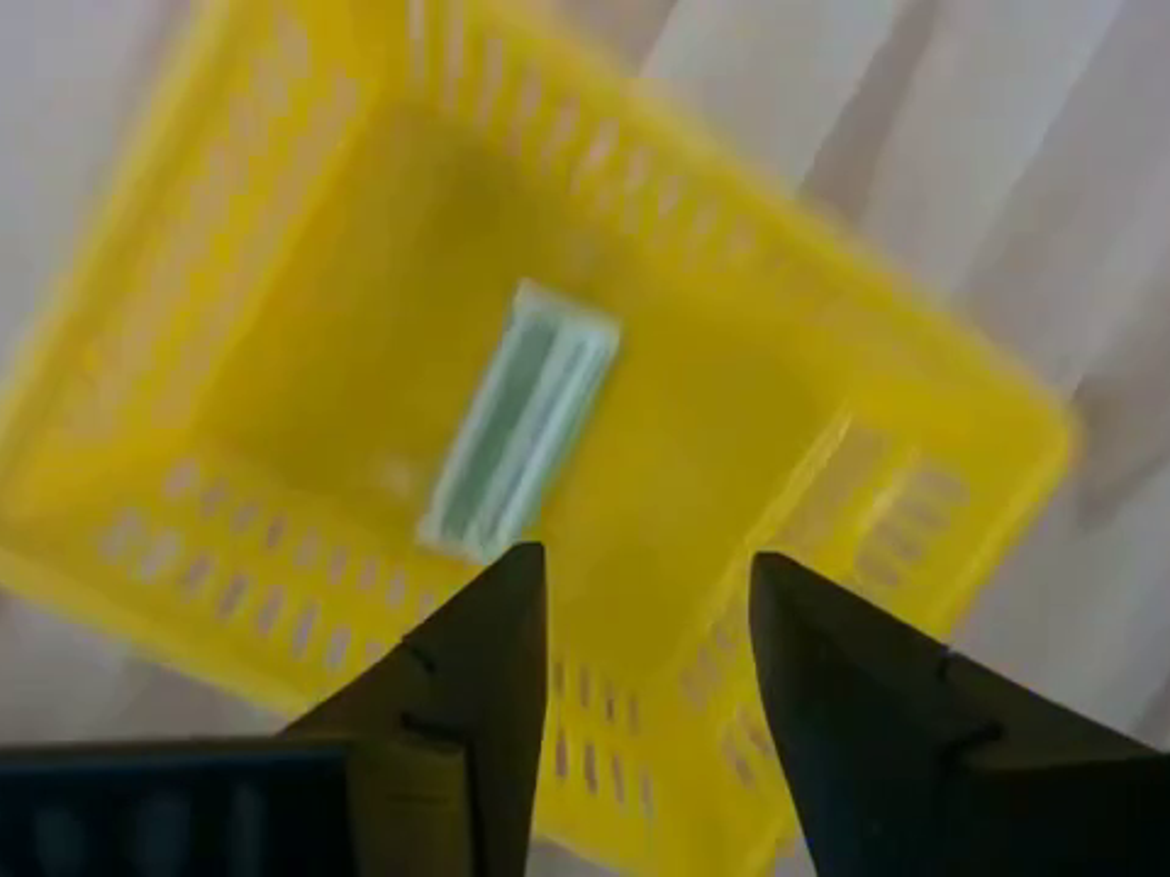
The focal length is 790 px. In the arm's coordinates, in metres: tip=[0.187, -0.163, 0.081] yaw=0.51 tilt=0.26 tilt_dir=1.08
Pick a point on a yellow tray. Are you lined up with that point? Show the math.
Yellow tray: at (398, 157)
Where the gripper would land: (565, 467)
Offset right in the picture ≈ -0.033 m
Offset up in the picture ≈ 0.066 m
Picture right, in the arm's axes = (cos(yaw), sin(yaw)) = (cos(0.51), sin(0.51)) = (0.873, 0.488)
Picture up, in the arm's axes = (-sin(yaw), cos(yaw)) = (-0.488, 0.873)
Move = offset right × picture right + offset up × picture up = -0.033 × (0.873, 0.488) + 0.066 × (-0.488, 0.873) = (-0.061, 0.042) m
New position = tip + move = (0.187, -0.163) + (-0.061, 0.042) = (0.126, -0.121) m
Distance to move = √((-0.061)² + 0.042²) = 0.074 m
Lined up (within 0.02 m)? 0.074 ≥ 0.02, so no
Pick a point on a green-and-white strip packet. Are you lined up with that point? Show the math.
Green-and-white strip packet: at (556, 352)
Where the gripper would land: (565, 467)
Offset right in the picture ≈ -0.001 m
Offset up in the picture ≈ 0.026 m
Picture right, in the arm's axes = (cos(yaw), sin(yaw)) = (cos(0.51), sin(0.51)) = (0.873, 0.488)
Picture up, in the arm's axes = (-sin(yaw), cos(yaw)) = (-0.488, 0.873)
Move = offset right × picture right + offset up × picture up = -0.001 × (0.873, 0.488) + 0.026 × (-0.488, 0.873) = (-0.014, 0.022) m
New position = tip + move = (0.187, -0.163) + (-0.014, 0.022) = (0.173, -0.141) m
Distance to move = √((-0.014)² + 0.022²) = 0.026 m
Lined up (within 0.02 m)? 0.026 ≥ 0.02, so no
